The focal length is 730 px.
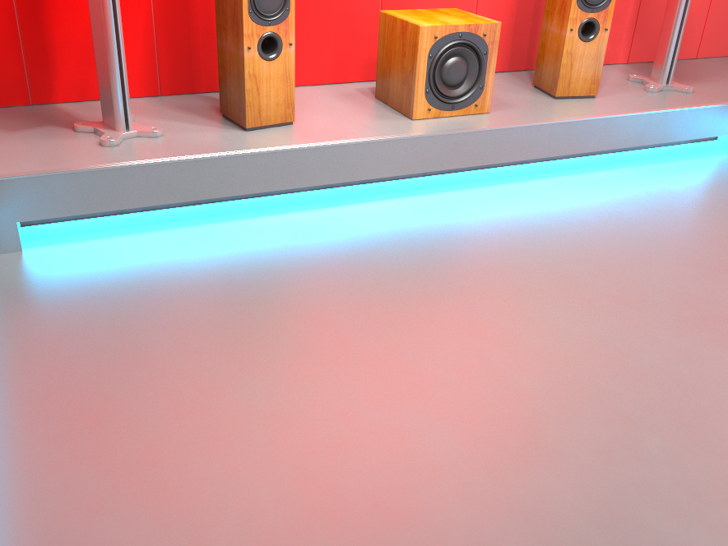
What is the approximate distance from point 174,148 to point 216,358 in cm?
94

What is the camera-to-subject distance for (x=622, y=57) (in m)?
3.95

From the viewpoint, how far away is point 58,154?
2362 millimetres

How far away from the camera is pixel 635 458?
159 cm

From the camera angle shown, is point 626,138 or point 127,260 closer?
point 127,260

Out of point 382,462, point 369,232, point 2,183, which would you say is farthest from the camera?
point 369,232

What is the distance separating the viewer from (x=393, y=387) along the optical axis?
1762 millimetres

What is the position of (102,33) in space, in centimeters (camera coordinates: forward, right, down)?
(238, -86, -79)

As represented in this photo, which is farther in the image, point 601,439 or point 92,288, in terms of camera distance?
point 92,288

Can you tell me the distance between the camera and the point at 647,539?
4.56 feet

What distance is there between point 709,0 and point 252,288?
328 cm

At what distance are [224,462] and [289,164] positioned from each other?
1.29 m

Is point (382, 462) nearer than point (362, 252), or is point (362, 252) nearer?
point (382, 462)

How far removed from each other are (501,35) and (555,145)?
866 mm

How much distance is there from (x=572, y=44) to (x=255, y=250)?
1724mm

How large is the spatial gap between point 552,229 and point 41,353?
1.72 m

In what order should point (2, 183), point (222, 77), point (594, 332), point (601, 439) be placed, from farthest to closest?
1. point (222, 77)
2. point (2, 183)
3. point (594, 332)
4. point (601, 439)

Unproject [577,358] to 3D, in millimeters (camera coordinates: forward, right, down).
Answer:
(1909, 554, 223)

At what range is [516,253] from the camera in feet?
7.99

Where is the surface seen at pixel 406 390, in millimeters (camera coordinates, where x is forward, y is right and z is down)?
(1752, 102, 283)

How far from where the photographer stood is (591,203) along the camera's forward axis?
112 inches

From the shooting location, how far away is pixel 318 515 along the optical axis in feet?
4.58

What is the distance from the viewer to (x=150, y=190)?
7.78ft
